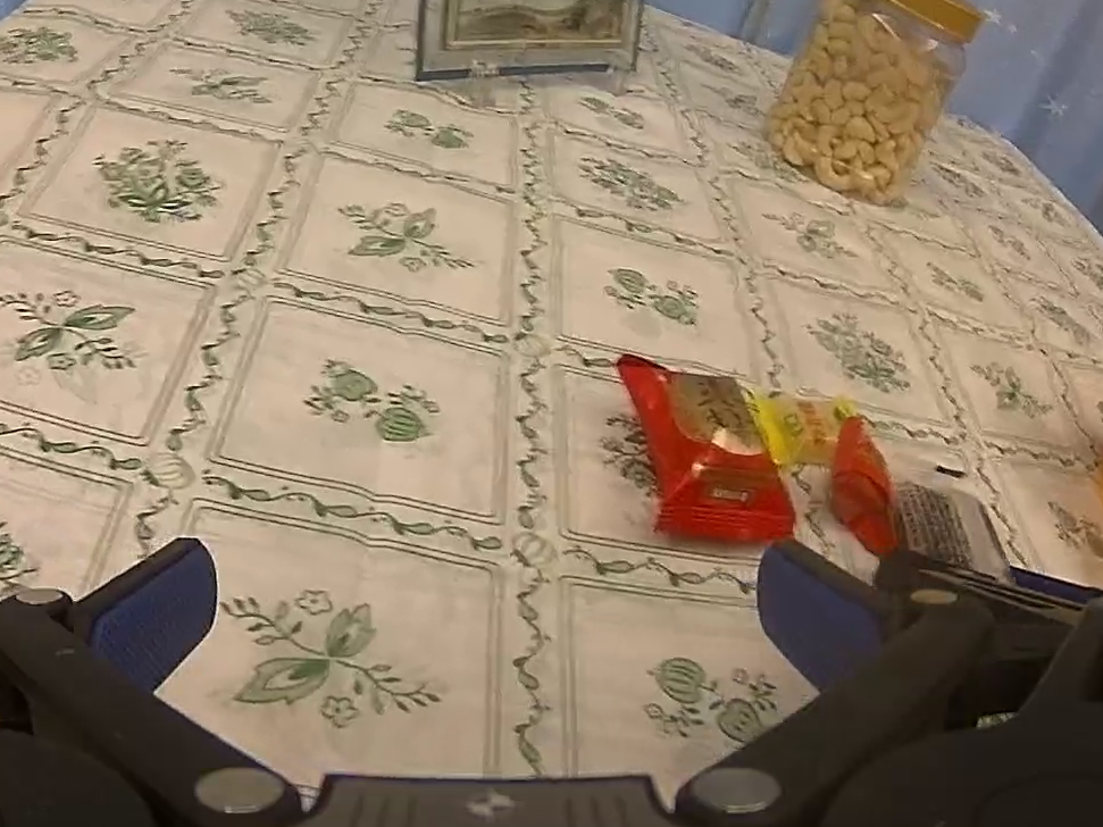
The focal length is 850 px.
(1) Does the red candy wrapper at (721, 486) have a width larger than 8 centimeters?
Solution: no
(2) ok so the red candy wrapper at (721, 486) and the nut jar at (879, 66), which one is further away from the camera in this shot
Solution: Comparing the red candy wrapper at (721, 486) with the nut jar at (879, 66), the object at greater depth is the nut jar.
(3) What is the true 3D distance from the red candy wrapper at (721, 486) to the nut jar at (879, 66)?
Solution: The distance separating the red candy wrapper at (721, 486) and the nut jar at (879, 66) is roughly 322 millimeters.
